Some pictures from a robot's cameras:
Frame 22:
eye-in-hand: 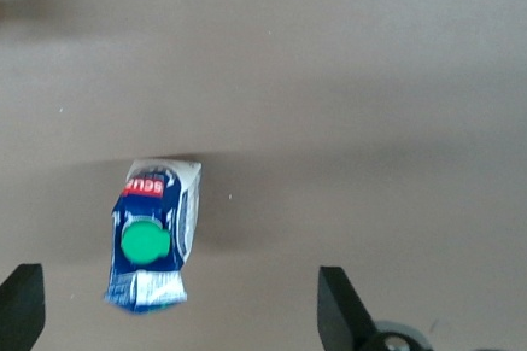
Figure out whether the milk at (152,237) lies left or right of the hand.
Left.

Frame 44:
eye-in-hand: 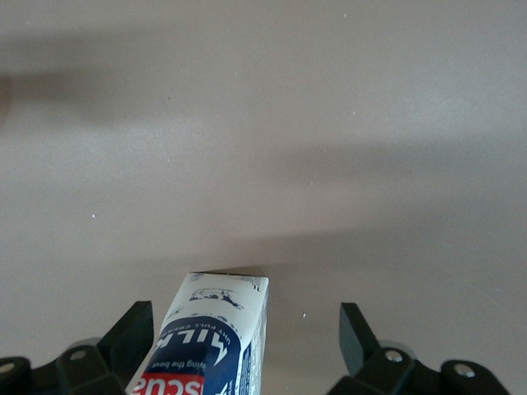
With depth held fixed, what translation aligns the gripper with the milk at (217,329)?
Left: 0.017 m, down: 0.012 m.

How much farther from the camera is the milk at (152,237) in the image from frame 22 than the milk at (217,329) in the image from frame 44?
0.169 m.

